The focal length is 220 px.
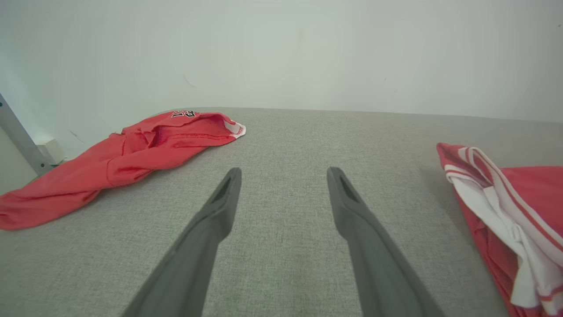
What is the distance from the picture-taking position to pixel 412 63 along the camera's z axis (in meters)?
0.547

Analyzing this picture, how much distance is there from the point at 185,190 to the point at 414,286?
24.4cm

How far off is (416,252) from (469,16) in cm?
62.5

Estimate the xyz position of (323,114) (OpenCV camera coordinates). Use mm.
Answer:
(86, -110, 436)

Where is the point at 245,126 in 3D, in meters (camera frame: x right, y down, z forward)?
(-0.065, -0.074, 0.377)

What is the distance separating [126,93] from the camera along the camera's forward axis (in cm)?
63.0

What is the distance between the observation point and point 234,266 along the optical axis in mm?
183

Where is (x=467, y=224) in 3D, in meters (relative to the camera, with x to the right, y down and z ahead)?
(0.187, 0.057, 0.208)

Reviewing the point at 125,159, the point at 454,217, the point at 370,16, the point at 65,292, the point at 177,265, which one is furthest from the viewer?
the point at 370,16

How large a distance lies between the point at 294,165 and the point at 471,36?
0.604 meters

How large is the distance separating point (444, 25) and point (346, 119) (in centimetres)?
38.2

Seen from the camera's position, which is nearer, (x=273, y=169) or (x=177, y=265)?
(x=177, y=265)

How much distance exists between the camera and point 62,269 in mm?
182

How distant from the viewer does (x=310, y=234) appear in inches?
8.01

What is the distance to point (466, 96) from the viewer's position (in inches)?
22.82

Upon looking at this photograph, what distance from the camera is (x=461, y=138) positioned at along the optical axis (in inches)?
13.46

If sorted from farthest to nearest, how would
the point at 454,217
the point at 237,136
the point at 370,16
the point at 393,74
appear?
the point at 393,74 → the point at 370,16 → the point at 237,136 → the point at 454,217

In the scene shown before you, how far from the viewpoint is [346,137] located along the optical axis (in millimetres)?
337

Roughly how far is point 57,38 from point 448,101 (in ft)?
3.671

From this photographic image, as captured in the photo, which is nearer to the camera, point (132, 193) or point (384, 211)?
point (384, 211)

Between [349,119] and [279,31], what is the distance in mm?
306

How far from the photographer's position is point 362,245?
0.235 ft
